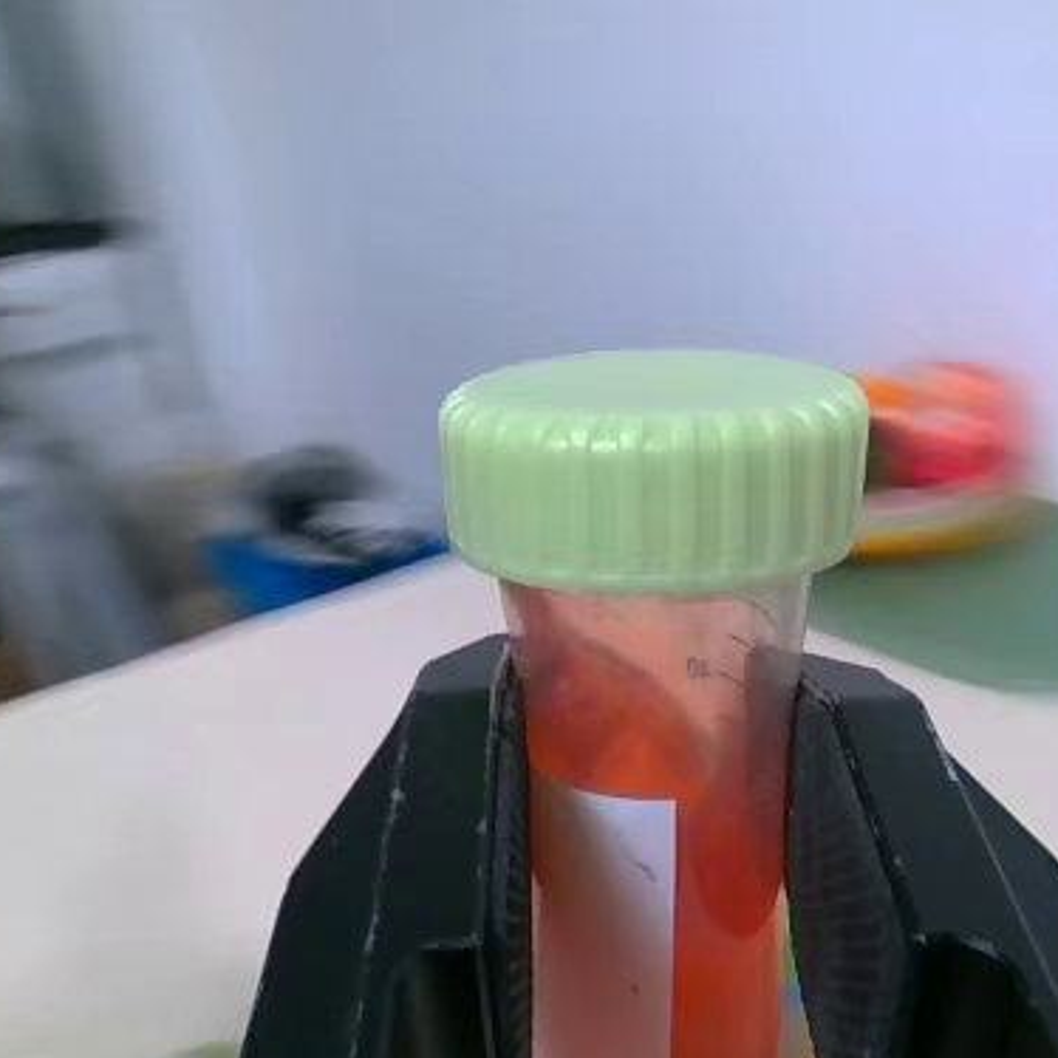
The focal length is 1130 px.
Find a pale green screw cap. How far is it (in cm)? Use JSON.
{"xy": [637, 473], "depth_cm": 7.4}
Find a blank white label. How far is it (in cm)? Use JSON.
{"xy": [603, 850], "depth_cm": 9.1}
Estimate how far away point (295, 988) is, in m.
0.07
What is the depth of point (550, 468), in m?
0.07
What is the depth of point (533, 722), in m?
0.09
